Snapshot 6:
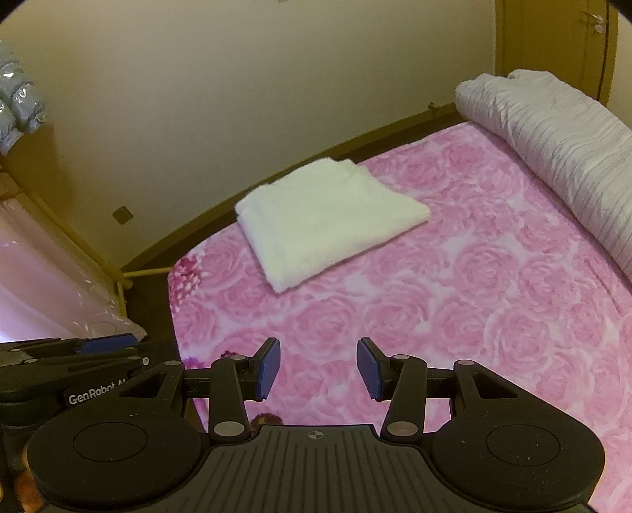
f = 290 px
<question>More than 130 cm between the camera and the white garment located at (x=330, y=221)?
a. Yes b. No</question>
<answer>b</answer>
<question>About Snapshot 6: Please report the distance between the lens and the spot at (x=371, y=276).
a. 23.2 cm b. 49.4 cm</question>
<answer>b</answer>
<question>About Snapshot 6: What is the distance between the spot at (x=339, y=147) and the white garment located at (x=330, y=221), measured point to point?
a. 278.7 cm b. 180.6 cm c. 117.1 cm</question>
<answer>c</answer>
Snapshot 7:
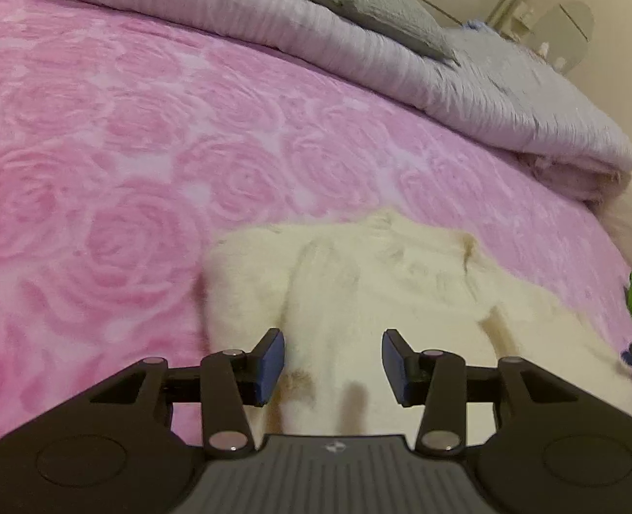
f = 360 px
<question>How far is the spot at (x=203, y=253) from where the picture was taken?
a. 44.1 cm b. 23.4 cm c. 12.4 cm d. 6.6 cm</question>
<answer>b</answer>
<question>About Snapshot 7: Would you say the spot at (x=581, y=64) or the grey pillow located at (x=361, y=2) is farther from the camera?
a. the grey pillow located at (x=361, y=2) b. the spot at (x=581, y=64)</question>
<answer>b</answer>
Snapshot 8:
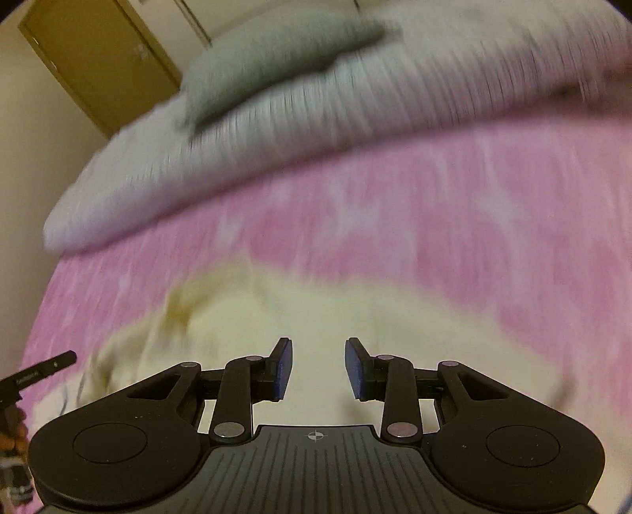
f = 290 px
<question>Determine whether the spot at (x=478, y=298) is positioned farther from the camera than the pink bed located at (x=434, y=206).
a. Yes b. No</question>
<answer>b</answer>
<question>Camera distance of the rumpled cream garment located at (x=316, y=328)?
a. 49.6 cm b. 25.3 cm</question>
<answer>b</answer>
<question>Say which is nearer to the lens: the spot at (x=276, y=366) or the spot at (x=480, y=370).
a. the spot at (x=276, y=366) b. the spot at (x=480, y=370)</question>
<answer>a</answer>
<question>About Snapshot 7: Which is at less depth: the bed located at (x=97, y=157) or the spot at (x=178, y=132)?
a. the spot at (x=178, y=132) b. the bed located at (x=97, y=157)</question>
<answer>b</answer>
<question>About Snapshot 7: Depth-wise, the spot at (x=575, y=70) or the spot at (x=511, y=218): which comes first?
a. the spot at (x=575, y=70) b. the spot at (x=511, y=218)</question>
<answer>b</answer>
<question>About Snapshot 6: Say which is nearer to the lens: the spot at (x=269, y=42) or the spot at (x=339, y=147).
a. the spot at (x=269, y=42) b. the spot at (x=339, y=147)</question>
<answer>a</answer>
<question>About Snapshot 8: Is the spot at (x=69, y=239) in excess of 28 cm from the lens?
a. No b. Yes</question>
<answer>b</answer>
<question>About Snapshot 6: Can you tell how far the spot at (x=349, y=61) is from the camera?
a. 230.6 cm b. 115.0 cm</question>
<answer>b</answer>
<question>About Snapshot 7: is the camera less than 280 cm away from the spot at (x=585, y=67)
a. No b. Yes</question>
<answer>b</answer>
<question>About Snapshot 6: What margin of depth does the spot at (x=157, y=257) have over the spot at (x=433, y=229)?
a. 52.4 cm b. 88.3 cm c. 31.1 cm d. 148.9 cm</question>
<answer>b</answer>
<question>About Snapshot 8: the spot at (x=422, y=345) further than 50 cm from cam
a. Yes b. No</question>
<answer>b</answer>
